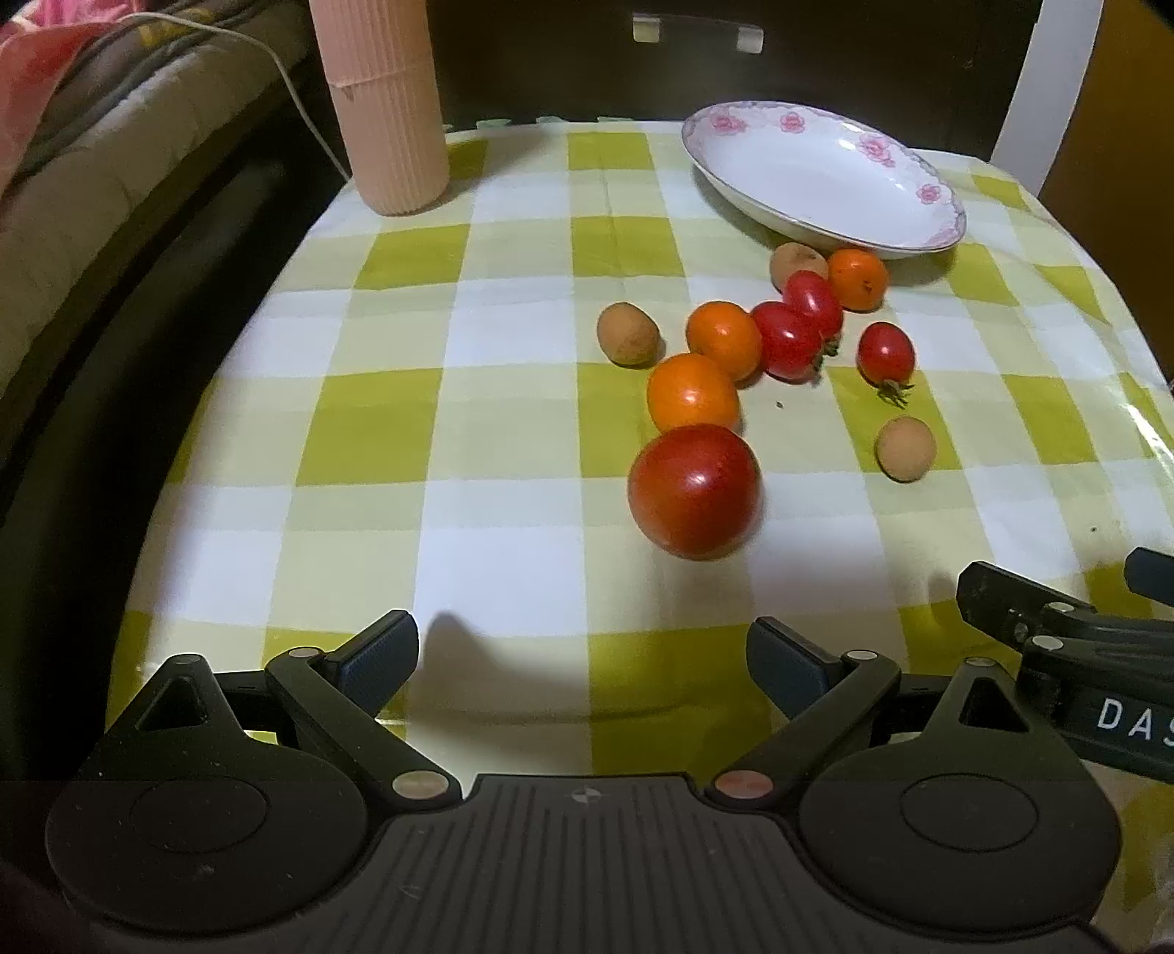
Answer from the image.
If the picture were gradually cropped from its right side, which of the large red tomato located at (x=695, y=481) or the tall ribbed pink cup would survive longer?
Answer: The tall ribbed pink cup
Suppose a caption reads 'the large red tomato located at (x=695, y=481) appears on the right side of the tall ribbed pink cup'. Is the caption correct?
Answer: Yes
